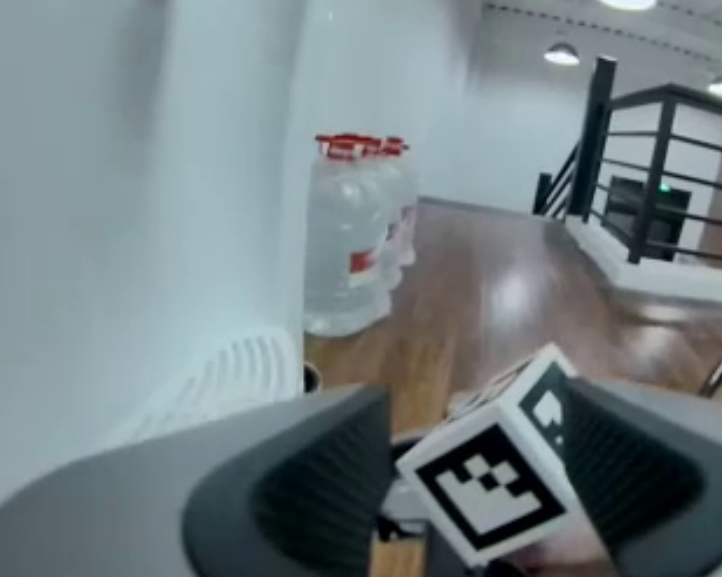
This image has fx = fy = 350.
The spot at pixel (216, 274) is at a depth of 18 centimetres.
The Euclidean distance from the spot at pixel (311, 85) to the spot at pixel (699, 442) measures 20 centimetres.
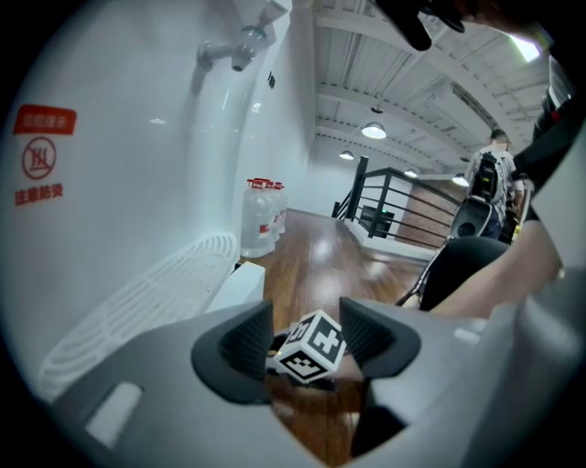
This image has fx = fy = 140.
The spot at pixel (374, 338) is at a depth of 7 centimetres.
The Euclidean distance from the spot at pixel (189, 175) to the spot at pixel (206, 116) measures 6 centimetres.
